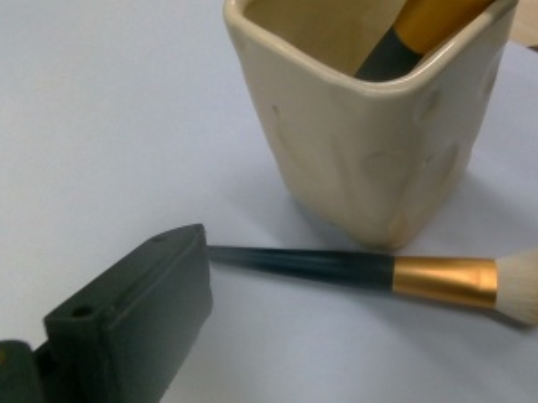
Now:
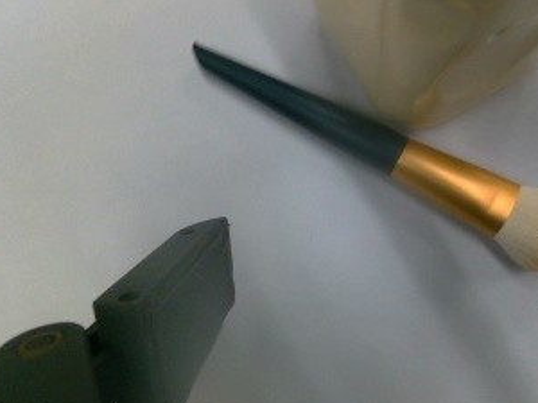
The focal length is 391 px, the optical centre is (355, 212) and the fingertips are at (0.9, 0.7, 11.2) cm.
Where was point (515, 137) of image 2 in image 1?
[473, 226]
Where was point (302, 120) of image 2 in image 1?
[304, 273]
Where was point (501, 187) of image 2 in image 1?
[480, 265]
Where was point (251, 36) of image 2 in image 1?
[244, 225]
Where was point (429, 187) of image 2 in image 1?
[424, 286]
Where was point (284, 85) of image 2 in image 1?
[281, 251]
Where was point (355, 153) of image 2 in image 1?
[357, 283]
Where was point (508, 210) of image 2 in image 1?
[494, 281]
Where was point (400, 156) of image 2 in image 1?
[394, 272]
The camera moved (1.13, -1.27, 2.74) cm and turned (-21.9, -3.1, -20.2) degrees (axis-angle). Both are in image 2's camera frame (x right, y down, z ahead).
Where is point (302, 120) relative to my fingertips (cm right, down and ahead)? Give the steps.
In image 1: (304, 273)
Lens distortion: small
With the camera's turn undone = (304, 273) rotated by (21.9, 3.1, 20.2) degrees = (333, 106)
Parallax in x = 333 - 302 = 31 px
Pixels from centre = 333 - 355 = -22 px
Depth = (focal length · move right - pixels from centre · move ahead) / parallax = (391 · 1.13 - (-22) · 2.74) / 31 = (441.83 - (-60.28)) / 31 = 502.11 / 31 = 16.2 cm
Right of the camera = (x - centre x) · depth / focal length = (302 - 355) · 16.2 / 391 = -2.2 cm
Down from the camera = (y - centre y) · depth / focal length = (120 - 212) · 16.2 / 391 = -3.8 cm
From the fingertips = (right, down, depth) - fingertips = (-2.2, -3.8, 16.2) - (0.9, 0.7, 11.2) = (-3.1, -4.5, 5.0) cm
Between the fingers? no
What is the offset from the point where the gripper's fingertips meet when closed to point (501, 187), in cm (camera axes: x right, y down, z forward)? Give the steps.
In image 1: (480, 265)
Lens distortion: small
With the camera's turn undone = (480, 265) rotated by (21.9, 3.1, 20.2) degrees = (503, 161)
Parallax in y = 161 - 187 = -26 px
Pixels from centre = 161 - 212 = -51 px
Depth = (focal length · move down - pixels from centre · move ahead) / parallax = (391 · (-1.27) - (-51) · 2.74) / (-26) = (-496.57 - (-139.74)) / (-26) = -356.83 / (-26) = 13.7 cm
Right of the camera = (x - centre x) · depth / focal length = (501 - 355) · 13.7 / 391 = 5.1 cm
Down from the camera = (y - centre y) · depth / focal length = (187 - 212) · 13.7 / 391 = -0.9 cm
From the fingertips = (right, down, depth) - fingertips = (5.1, -0.9, 13.7) - (0.9, 0.7, 11.2) = (4.2, -1.6, 2.5) cm
Between the fingers? no
